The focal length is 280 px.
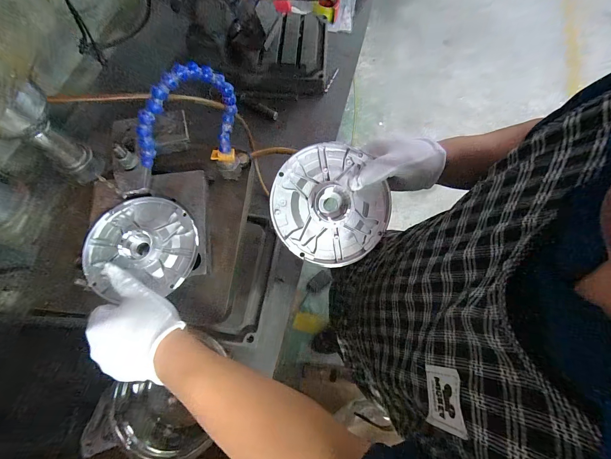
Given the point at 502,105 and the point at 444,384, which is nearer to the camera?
the point at 444,384

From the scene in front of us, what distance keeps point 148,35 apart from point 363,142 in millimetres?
1149

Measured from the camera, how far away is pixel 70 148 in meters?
0.242

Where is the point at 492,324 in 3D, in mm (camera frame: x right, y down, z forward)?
(126, 64, 187)

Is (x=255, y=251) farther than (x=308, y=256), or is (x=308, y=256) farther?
(x=255, y=251)

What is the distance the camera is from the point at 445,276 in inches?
10.57

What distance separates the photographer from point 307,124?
0.925 meters

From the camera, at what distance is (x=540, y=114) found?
1682 mm

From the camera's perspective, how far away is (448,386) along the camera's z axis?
210mm

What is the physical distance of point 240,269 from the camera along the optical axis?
627mm

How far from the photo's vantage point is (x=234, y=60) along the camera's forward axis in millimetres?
801

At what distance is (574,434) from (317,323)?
1169 mm

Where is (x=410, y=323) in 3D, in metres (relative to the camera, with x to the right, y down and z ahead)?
(0.112, 0.100, 0.297)

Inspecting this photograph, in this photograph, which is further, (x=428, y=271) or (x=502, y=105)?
(x=502, y=105)

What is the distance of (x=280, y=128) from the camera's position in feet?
2.999

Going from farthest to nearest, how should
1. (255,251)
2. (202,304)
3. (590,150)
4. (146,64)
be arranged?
(146,64), (255,251), (202,304), (590,150)

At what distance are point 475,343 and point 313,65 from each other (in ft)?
2.813

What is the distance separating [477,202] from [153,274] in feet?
1.220

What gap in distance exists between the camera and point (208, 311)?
1.182ft

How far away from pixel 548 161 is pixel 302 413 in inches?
12.62

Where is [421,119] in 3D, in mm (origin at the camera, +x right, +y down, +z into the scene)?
(701, -663, 1677)

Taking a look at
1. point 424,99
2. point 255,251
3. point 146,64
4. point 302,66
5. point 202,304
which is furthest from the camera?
point 424,99

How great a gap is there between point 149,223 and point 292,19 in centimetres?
85.2
